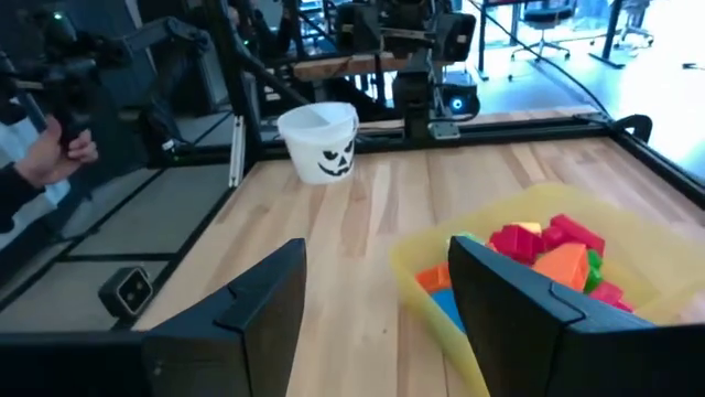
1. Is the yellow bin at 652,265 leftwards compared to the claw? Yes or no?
No.
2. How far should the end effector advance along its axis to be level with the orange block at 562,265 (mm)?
Projected onto the approach axis, the distance from the fingertips to the orange block at 562,265 comes to 202 millimetres.
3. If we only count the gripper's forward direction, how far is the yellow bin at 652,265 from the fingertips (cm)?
Along where the gripper points, the separation between its tips and the yellow bin at 652,265 is 23.7 centimetres.
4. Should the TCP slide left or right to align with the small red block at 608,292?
In this image, the small red block at 608,292 sits on the gripper's right.
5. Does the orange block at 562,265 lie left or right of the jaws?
Horizontally, the orange block at 562,265 is offset from the gripper to the right.
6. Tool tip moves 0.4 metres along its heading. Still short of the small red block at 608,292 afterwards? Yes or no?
No.
